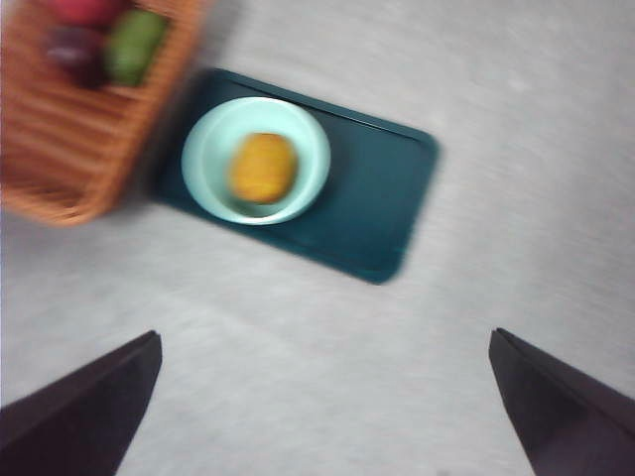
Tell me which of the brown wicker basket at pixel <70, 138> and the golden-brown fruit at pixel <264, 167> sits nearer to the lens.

the golden-brown fruit

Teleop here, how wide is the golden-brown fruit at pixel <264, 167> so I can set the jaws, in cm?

6.0 cm

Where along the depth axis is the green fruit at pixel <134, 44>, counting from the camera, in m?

0.431 m

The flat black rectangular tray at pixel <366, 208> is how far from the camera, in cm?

43.3 cm

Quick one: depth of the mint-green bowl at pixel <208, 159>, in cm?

40.9 cm

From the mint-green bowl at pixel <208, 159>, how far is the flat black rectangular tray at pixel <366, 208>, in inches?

6.1 in

